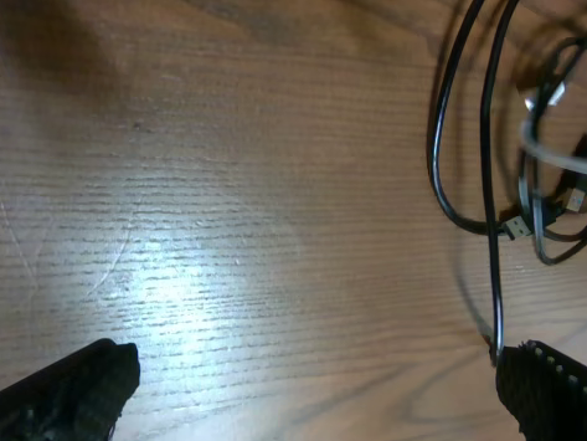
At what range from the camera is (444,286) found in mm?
239

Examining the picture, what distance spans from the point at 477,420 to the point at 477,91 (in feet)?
0.878

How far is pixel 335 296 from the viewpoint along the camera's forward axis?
0.212 metres

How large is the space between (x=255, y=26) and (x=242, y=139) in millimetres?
42

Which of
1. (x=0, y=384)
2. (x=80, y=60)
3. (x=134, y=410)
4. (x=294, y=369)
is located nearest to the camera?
(x=80, y=60)

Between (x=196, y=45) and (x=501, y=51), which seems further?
(x=501, y=51)

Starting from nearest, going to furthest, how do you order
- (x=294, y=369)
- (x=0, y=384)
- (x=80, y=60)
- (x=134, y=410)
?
(x=80, y=60) < (x=0, y=384) < (x=134, y=410) < (x=294, y=369)

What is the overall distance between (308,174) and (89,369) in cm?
11.7

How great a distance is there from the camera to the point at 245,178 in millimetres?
170

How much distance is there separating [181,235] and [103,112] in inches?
2.16

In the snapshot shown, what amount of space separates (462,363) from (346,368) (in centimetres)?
9.8

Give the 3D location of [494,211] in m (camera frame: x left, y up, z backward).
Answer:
(-0.115, 0.005, -0.223)

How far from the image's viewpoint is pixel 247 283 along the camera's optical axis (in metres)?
0.191

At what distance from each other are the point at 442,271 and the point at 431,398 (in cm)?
11.0

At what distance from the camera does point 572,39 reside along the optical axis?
19.9 cm

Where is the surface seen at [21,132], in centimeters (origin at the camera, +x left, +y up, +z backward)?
(8.9, 2.9, -13.8)

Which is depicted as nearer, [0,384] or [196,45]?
[196,45]

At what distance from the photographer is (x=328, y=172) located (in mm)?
182

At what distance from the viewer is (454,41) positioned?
177 millimetres

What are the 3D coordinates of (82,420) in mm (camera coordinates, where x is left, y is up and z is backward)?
(43, -41, -85)

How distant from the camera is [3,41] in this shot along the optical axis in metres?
0.127

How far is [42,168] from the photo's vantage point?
144 millimetres

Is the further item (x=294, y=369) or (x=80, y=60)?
(x=294, y=369)
